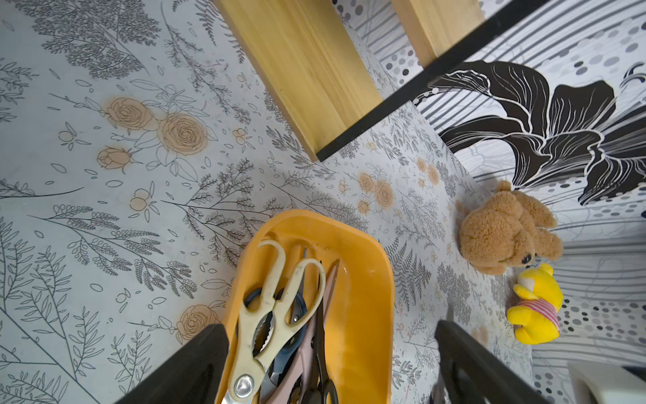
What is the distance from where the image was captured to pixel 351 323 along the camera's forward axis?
0.877 ft

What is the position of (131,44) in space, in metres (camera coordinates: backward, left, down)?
(-0.204, 0.176, -0.134)

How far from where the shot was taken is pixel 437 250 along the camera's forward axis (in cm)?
42.7

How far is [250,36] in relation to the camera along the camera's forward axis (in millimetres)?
267

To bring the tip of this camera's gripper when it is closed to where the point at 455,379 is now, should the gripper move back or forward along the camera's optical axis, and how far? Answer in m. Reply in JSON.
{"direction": "back", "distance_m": 0.025}

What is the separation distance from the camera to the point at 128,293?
17.1 centimetres

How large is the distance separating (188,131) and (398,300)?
334mm

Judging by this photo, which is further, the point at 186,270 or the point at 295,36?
the point at 295,36

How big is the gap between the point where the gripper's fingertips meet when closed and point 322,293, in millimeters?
134

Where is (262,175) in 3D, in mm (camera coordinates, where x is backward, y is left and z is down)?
(-254, 71, -28)

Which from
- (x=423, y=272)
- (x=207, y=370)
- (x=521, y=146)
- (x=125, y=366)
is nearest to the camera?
(x=207, y=370)

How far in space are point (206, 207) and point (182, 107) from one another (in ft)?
0.307

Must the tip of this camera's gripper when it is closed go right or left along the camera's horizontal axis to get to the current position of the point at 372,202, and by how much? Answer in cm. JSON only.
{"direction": "right", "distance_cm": 7.0}

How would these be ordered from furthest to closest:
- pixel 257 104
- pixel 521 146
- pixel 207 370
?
pixel 521 146
pixel 257 104
pixel 207 370

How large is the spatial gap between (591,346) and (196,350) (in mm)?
920

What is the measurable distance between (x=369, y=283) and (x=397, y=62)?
413mm

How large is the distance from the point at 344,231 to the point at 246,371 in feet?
0.453

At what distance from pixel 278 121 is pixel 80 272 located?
8.51 inches

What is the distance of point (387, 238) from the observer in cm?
35.3

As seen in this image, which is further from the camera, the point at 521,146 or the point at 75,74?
the point at 521,146

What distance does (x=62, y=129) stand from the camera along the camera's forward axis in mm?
168

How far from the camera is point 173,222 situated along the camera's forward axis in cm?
19.7

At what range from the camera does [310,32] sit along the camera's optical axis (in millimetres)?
327

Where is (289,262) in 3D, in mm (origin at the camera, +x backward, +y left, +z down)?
(-248, 40, 60)

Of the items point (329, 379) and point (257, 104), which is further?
point (257, 104)

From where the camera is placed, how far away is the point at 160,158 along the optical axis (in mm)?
201

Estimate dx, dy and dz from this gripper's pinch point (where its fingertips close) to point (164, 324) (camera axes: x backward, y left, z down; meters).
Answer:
(-0.085, 0.129, 0.039)
